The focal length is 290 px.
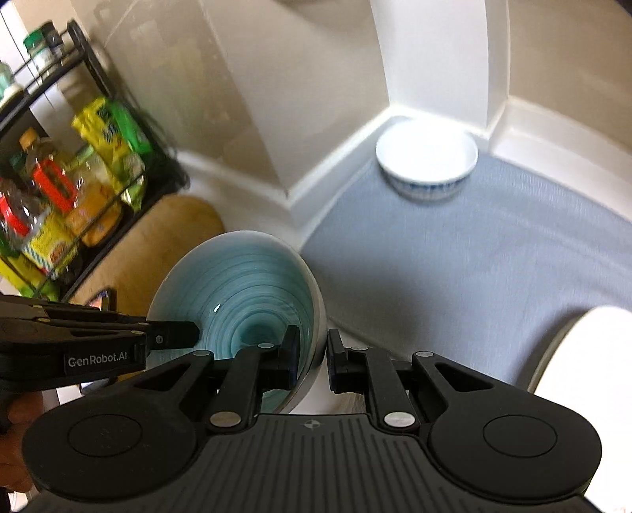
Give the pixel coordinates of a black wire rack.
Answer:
[93, 62]

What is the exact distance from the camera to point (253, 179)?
351mm

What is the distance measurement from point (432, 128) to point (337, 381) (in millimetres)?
345

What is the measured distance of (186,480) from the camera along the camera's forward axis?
38 mm

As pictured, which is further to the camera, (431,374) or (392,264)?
(392,264)

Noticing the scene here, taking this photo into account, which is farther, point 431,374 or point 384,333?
point 384,333

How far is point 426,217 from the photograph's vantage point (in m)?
0.324

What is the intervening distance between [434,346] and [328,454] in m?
0.220

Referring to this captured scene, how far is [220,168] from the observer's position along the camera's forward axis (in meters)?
0.394

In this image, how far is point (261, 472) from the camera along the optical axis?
43mm

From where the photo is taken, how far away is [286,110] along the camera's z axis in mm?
262

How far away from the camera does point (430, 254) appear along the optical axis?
29.9 centimetres

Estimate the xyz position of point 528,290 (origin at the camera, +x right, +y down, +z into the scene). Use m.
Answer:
(0.203, 0.021, 0.243)

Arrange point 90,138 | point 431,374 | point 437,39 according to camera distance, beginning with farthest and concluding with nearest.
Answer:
1. point 90,138
2. point 437,39
3. point 431,374

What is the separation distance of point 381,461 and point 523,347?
0.803 ft

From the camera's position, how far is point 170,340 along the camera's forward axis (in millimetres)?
156

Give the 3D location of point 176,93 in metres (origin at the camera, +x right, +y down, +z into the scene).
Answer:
(-0.179, -0.213, 0.280)

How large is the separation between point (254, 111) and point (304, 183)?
0.367 feet

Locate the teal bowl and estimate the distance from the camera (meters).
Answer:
(241, 287), 0.172 meters
